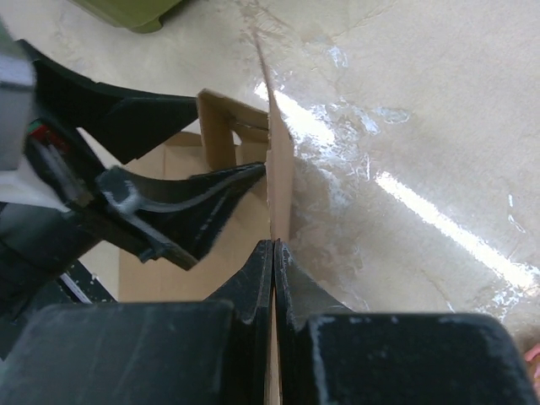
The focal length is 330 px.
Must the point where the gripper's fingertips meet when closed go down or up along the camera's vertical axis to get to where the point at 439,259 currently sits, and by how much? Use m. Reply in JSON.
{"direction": "down", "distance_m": 0.025}

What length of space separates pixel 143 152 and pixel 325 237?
0.17m

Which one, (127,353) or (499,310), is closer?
(127,353)

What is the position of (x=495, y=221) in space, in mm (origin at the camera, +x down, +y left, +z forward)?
(11, -177, 265)

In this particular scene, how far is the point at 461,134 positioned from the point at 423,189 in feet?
0.18

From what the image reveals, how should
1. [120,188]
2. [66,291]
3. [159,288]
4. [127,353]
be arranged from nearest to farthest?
[127,353]
[120,188]
[159,288]
[66,291]

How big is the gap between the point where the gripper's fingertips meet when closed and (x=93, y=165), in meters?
0.11

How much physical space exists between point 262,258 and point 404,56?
25.6 cm

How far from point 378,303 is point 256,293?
0.764 ft

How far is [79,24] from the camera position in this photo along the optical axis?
39.4cm

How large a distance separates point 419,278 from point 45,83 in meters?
0.29

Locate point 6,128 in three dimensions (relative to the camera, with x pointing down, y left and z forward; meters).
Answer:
(-0.026, 0.089, 0.107)

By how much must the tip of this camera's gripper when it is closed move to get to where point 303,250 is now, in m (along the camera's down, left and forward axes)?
(0.022, -0.026, 0.160)

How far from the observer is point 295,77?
12.44 inches

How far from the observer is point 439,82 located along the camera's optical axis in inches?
11.02

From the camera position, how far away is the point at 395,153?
0.29m

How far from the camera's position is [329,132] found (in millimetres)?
306

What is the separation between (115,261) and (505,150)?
1.296 feet

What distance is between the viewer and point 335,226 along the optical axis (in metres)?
0.30

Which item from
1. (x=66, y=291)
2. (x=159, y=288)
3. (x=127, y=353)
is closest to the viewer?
(x=127, y=353)

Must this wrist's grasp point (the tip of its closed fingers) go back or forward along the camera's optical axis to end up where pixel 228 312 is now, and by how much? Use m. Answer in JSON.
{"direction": "back", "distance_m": 0.112}

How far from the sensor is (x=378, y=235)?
291 millimetres

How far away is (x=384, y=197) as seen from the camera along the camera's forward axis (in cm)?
29.1

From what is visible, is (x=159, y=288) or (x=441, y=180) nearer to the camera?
(x=441, y=180)

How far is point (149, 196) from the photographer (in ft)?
0.46

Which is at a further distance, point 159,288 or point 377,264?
point 159,288

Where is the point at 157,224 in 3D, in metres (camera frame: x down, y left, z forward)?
(0.009, 0.059, 0.165)
